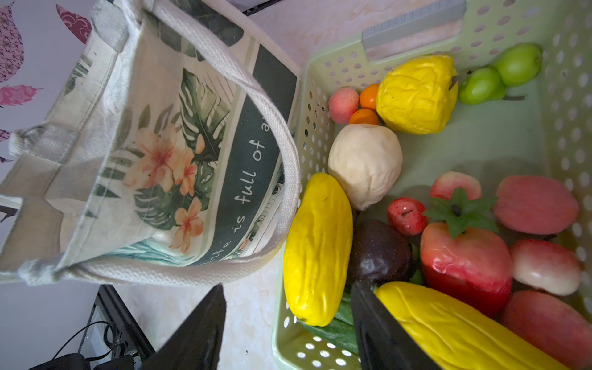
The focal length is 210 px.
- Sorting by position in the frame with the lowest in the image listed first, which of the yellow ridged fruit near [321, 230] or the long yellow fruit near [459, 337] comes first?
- the long yellow fruit
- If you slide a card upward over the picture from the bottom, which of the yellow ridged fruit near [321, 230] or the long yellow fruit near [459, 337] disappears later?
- the yellow ridged fruit
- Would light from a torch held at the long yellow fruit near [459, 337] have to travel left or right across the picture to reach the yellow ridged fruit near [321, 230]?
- left
